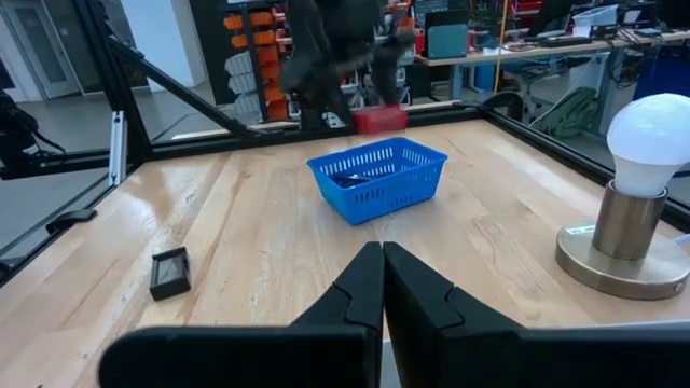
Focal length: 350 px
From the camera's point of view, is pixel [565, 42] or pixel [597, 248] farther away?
pixel [565, 42]
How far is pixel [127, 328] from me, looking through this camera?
0.31 meters
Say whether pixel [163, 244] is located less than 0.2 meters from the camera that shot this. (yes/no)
no
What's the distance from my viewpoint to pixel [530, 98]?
3.06 meters
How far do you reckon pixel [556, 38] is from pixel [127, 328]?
2.86 meters
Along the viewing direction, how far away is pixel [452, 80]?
2.30 meters
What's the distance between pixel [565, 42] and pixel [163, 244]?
2.61 meters
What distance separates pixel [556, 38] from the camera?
2.35 meters
